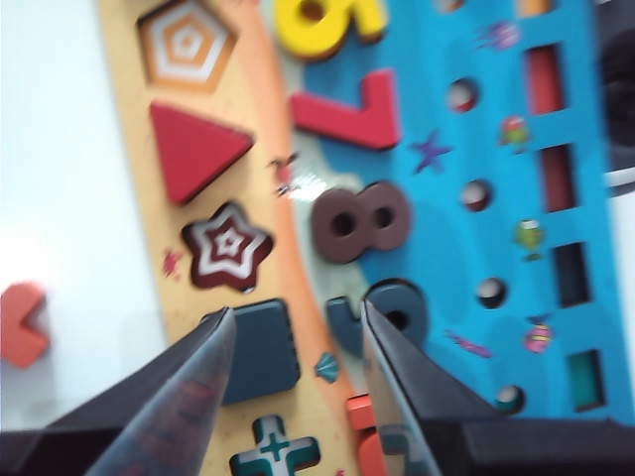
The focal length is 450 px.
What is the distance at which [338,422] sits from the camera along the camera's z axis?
0.180 meters

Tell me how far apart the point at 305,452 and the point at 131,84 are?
6.13 inches

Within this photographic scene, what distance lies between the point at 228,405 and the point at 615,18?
22.4cm

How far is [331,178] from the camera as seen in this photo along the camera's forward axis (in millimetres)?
169

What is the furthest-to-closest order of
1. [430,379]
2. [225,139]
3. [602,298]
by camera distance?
[602,298], [225,139], [430,379]

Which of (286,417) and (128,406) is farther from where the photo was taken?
(286,417)

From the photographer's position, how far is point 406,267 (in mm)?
174

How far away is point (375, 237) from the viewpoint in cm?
16.5

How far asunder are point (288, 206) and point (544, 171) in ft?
0.329

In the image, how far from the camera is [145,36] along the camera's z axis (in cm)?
16.2

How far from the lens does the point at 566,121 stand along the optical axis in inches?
6.84

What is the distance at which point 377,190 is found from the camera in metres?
0.164

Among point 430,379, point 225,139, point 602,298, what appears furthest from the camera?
point 602,298

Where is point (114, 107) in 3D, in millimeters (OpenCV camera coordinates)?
(-75, -47, 164)

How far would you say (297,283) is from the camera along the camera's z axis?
172 mm

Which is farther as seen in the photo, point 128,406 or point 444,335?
point 444,335

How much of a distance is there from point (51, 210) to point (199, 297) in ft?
0.197

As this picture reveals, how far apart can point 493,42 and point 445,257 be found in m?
0.082

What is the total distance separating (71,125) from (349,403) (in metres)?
0.145

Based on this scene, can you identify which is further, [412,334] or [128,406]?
[412,334]

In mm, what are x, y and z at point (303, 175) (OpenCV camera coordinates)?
(-8, -23, 168)

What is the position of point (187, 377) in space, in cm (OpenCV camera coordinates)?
(-2.9, 3.0, 9.5)

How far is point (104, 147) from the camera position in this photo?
0.164 m
